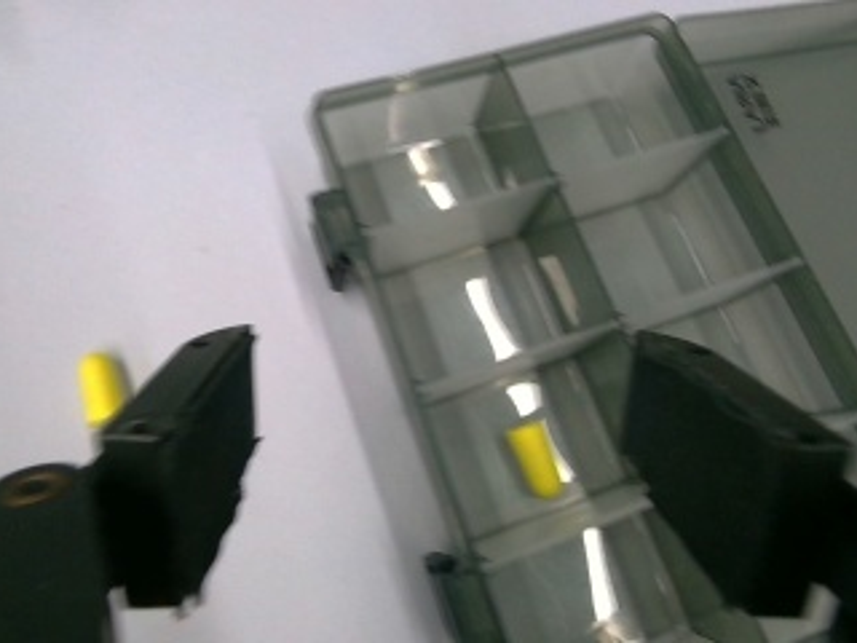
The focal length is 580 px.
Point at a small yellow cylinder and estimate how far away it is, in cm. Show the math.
Position in the image: (536, 459)
Edges: (521, 425), (552, 497)
Apparent size = sqrt((552 - 521)^2 + (497 - 425)^2) = 78 px
Physical size: about 2.6 cm
Depth = focal length * physical size / apparent size = 580 * 2.6 / 78 = 19.3 cm
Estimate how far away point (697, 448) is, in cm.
7.9
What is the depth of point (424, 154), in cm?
22.5
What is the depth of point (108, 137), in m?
0.223
